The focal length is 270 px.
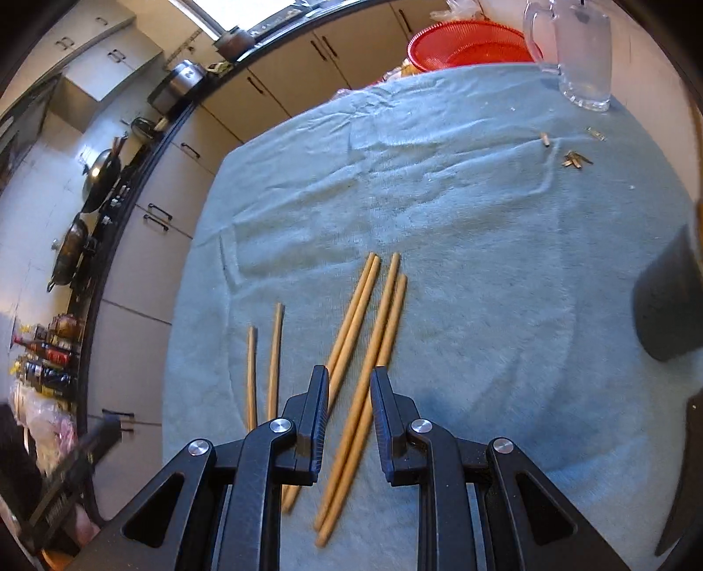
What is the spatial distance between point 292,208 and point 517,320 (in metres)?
0.253

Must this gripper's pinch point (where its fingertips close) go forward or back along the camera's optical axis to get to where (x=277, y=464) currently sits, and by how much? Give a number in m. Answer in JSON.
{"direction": "back", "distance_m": 0.063}

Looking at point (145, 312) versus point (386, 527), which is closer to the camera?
point (386, 527)

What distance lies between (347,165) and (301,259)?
124 mm

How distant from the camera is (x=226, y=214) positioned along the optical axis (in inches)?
14.08

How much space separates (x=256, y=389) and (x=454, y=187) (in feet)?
0.847

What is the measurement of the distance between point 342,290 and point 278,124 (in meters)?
1.470

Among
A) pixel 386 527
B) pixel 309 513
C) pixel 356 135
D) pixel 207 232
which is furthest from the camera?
pixel 207 232

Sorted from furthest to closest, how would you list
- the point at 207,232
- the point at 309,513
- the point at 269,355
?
1. the point at 207,232
2. the point at 269,355
3. the point at 309,513

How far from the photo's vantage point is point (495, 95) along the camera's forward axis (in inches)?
8.70

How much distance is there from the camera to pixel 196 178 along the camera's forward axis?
1036 mm

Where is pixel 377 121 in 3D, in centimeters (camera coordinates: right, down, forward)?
(4.0, -23.4, 28.6)

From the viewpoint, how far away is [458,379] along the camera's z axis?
0.166m

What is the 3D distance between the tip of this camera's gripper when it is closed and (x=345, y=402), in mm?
76

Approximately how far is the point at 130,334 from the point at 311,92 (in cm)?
135.9

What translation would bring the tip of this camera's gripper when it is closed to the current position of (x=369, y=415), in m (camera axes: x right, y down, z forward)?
(0.016, 0.044, 0.052)

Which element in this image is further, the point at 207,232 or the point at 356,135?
the point at 207,232

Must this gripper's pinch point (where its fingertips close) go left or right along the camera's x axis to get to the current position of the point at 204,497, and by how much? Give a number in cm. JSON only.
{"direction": "left", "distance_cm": 3.9}

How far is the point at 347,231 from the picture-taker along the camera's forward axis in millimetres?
246

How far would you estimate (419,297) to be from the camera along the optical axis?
19.7 centimetres

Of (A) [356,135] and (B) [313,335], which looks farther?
(A) [356,135]

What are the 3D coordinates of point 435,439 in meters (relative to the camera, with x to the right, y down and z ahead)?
(0.027, 0.041, 0.072)

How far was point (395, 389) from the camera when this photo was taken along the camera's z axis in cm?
18.3

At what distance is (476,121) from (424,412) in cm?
29.6

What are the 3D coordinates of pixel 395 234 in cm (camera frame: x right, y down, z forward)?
(4.2, -5.9, 22.2)

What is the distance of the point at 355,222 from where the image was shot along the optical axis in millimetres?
245

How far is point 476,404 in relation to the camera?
155mm
